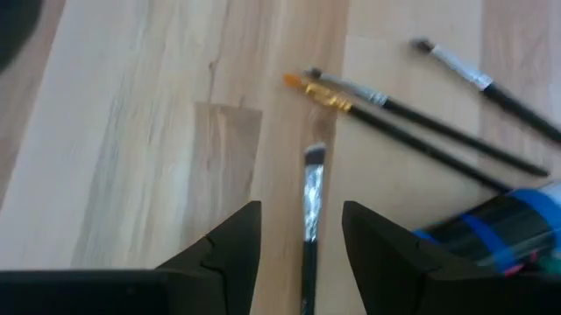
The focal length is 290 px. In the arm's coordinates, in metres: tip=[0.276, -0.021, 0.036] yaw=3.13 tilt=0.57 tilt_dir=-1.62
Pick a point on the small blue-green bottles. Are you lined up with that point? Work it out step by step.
Small blue-green bottles: at (499, 222)
Where the gripper would land: (298, 213)
Gap right in the picture ≈ 0.094 m
Gap up in the picture ≈ -0.005 m
Picture right, in the arm's axes = (cos(yaw), sin(yaw)) = (cos(3.13), sin(3.13)) = (-1.000, 0.012)
Picture up, in the arm's axes = (-sin(yaw), cos(yaw)) = (-0.012, -1.000)
Move = gap right × picture right + gap up × picture up = 0.094 × (-1.000, 0.012) + (-0.005) × (-0.012, -1.000) = (-0.094, 0.006) m
Target = tip + move = (0.276, -0.021) + (-0.094, 0.006) = (0.182, -0.015) m
Distance to move = √((-0.094)² + 0.006²) = 0.094 m
Lined up (within 0.02 m)? 0.094 ≥ 0.02, so no
